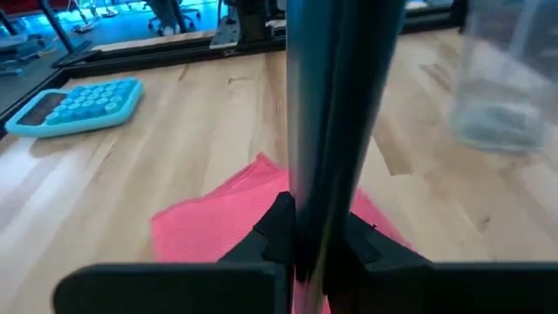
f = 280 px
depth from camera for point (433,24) Depth: 48.9 centimetres.
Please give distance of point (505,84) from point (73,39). approx 438.4 centimetres
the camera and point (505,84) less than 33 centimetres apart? Yes
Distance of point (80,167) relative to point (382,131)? Roughly 34.6 centimetres in a straight line.
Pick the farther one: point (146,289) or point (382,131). That would be point (382,131).
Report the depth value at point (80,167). 32.6 centimetres or so.
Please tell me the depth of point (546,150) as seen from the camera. The camera is 25.5 centimetres from point (546,150).
